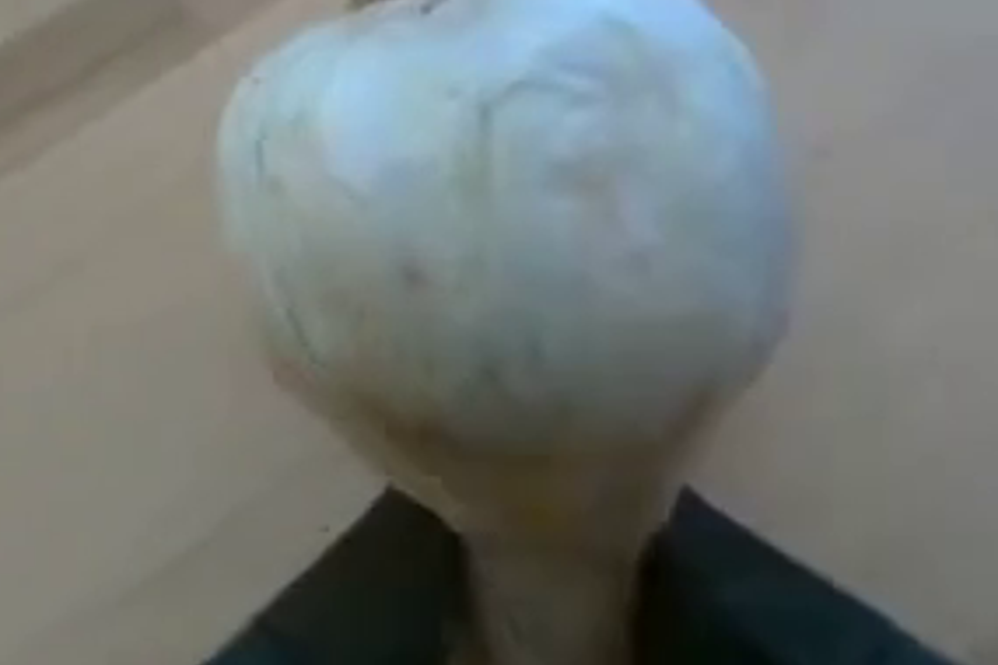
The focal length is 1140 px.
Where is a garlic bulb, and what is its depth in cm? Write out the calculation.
Position in the image: (506, 201)
Opposite edges: (347, 437), (778, 161)
Size in the image = √((778 - 347)² + (437 - 161)²) = 512 px
Actual size ≈ 3.9 cm
Distance from the camera = focal length · actual size / size in the image = 1140 · 3.9 / 512 = 8.7 cm
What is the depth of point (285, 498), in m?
0.115
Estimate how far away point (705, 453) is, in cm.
11.1
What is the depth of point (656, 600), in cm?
7.8
